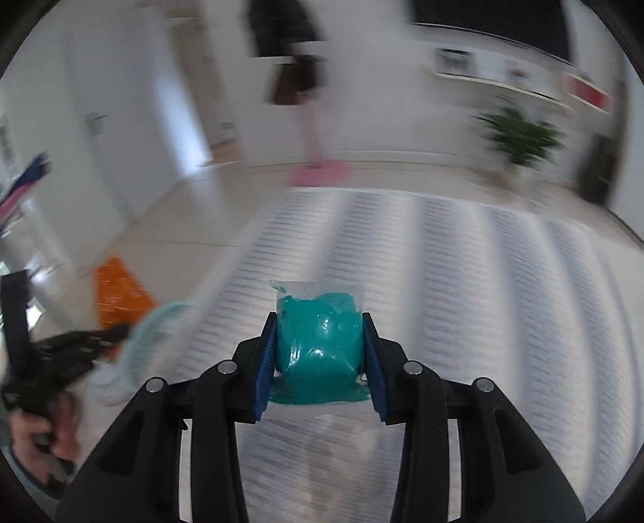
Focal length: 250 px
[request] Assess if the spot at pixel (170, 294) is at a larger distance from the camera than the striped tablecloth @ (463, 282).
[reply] yep
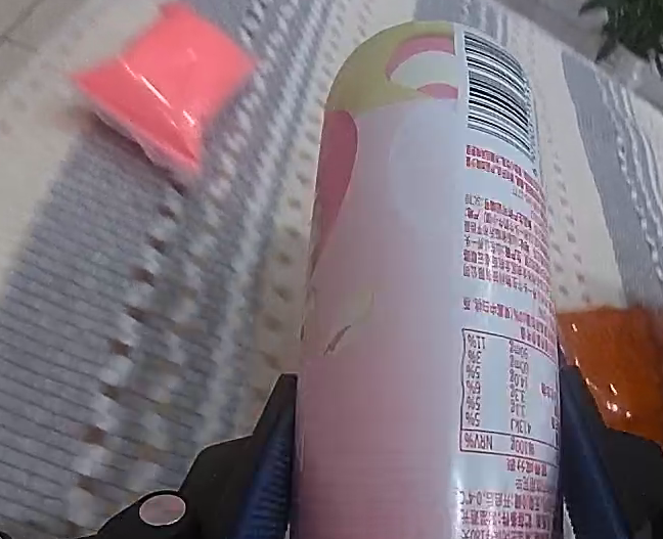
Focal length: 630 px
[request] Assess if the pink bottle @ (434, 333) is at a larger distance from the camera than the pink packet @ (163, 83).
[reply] nope
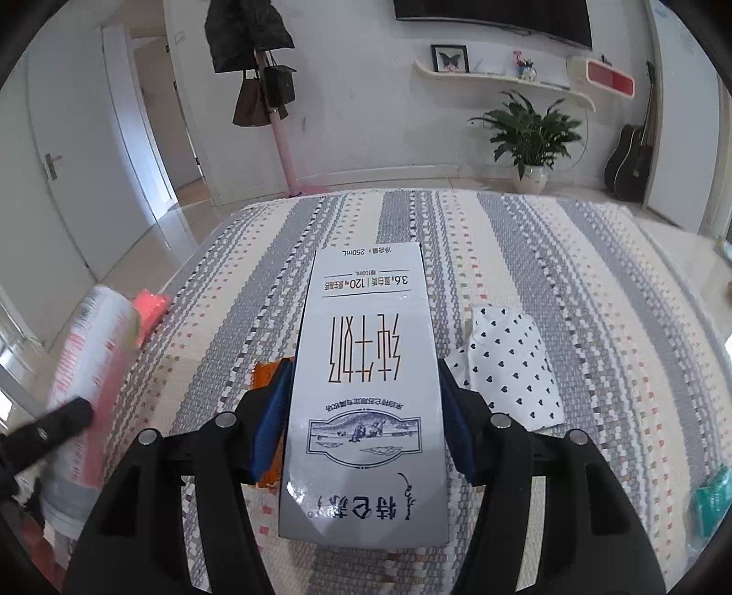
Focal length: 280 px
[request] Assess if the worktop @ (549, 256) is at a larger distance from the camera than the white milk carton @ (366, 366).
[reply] yep
